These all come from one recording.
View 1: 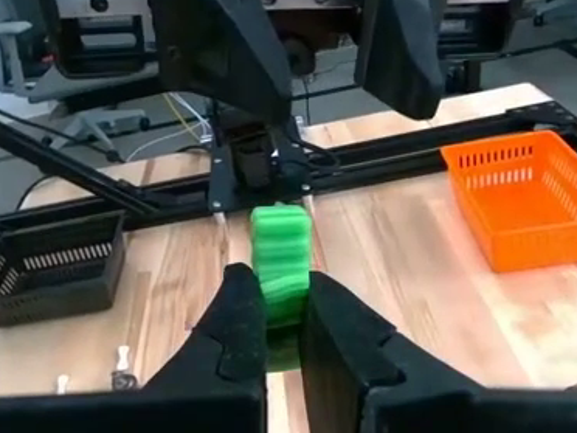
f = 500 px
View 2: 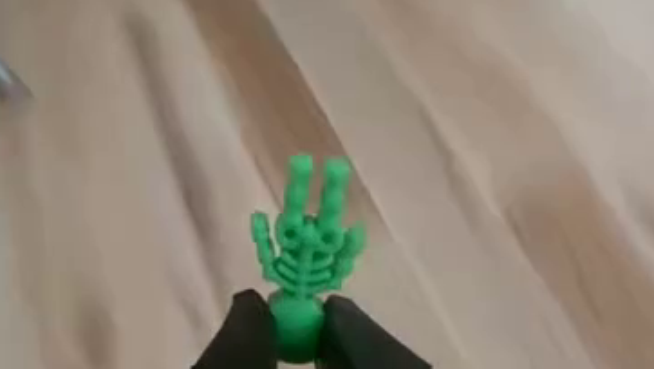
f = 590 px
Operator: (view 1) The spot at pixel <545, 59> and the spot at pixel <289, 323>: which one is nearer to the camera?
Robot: The spot at pixel <289, 323>.
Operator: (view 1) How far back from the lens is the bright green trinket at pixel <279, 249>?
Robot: 9.8 cm.
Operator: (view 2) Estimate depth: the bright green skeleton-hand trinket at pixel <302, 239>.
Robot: 9.9 cm.
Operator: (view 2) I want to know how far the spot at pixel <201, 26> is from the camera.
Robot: 36.4 cm.
